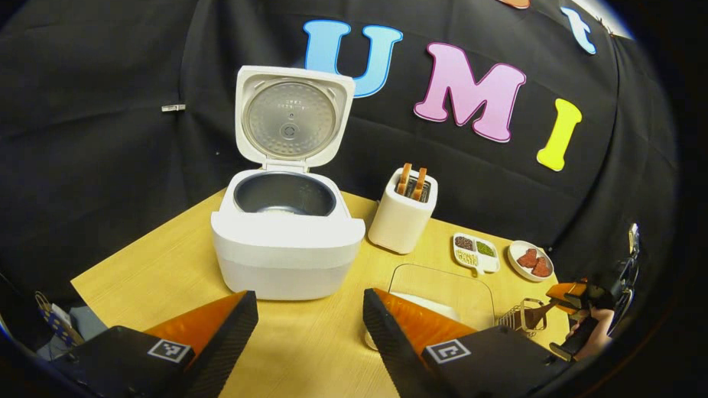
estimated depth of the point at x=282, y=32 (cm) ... 61.1
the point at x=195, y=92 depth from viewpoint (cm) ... 71.4
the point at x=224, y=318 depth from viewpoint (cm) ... 10.2
